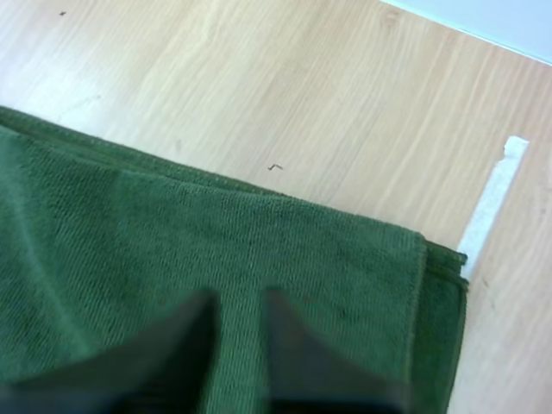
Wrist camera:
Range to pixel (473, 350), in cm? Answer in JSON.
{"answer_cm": 18.8}
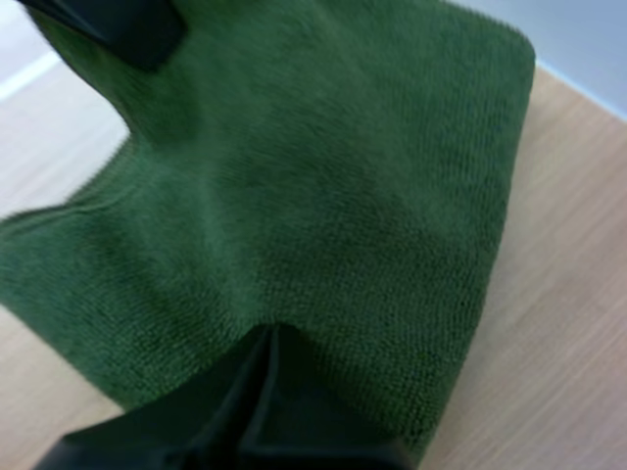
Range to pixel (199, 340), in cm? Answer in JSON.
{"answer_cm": 12.9}
